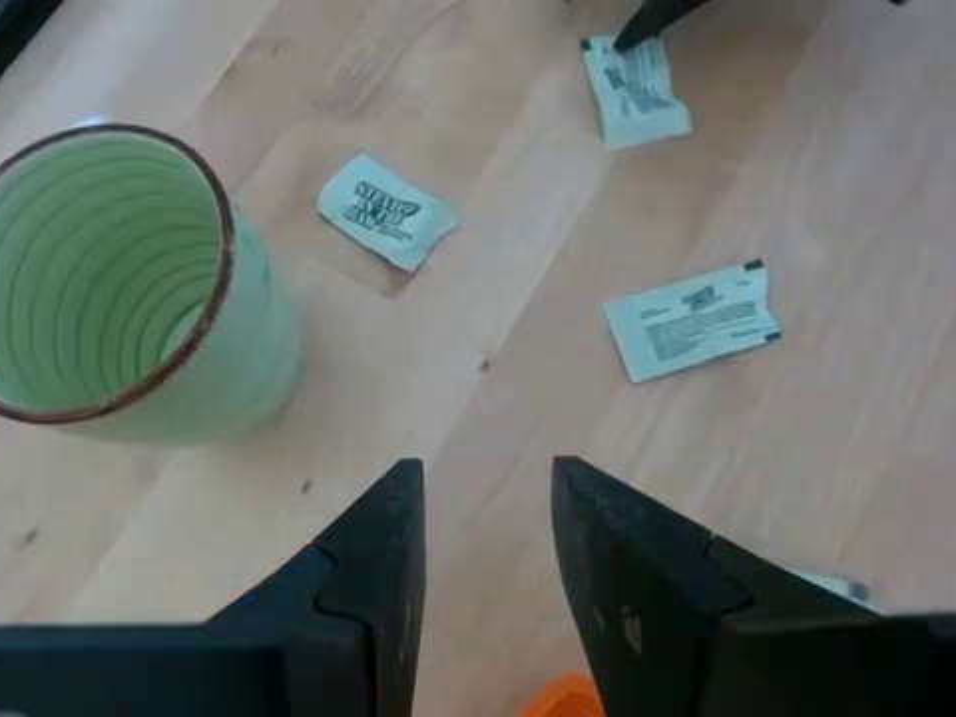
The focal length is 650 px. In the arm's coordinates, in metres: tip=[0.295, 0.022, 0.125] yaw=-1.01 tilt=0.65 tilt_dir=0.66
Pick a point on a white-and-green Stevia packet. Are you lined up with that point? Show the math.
White-and-green Stevia packet: at (381, 210)
Spot straight below the gripper: (482, 523)
Offset right in the picture ≈ -0.040 m
Offset up in the picture ≈ 0.132 m
Picture right, in the arm's axes = (cos(yaw), sin(yaw)) = (cos(-1.01), sin(-1.01)) = (0.532, -0.847)
Picture up, in the arm's axes = (-sin(yaw), cos(yaw)) = (0.847, 0.532)
Move = offset right × picture right + offset up × picture up = -0.040 × (0.532, -0.847) + 0.132 × (0.847, 0.532) = (0.091, 0.104) m
New position = tip + move = (0.295, 0.022) + (0.091, 0.104) = (0.386, 0.126) m
Length of the move = √(0.091² + 0.104²) = 0.138 m
Lined up (within 0.02 m)? 0.138 ≥ 0.02, so no
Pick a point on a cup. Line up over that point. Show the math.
Cup: at (114, 319)
Spot straight below the gripper: (482, 523)
Offset right in the picture ≈ -0.133 m
Offset up in the picture ≈ 0.072 m
Picture right, in the arm's axes = (cos(yaw), sin(yaw)) = (cos(-1.01), sin(-1.01)) = (0.532, -0.847)
Picture up, in the arm's axes = (-sin(yaw), cos(yaw)) = (0.847, 0.532)
Move = offset right × picture right + offset up × picture up = -0.133 × (0.532, -0.847) + 0.072 × (0.847, 0.532) = (-0.010, 0.151) m
New position = tip + move = (0.295, 0.022) + (-0.010, 0.151) = (0.285, 0.173) m
Length of the move = √((-0.010)² + 0.151²) = 0.151 m
Lined up before the move (within 0.02 m)? 0.151 ≥ 0.02, so no
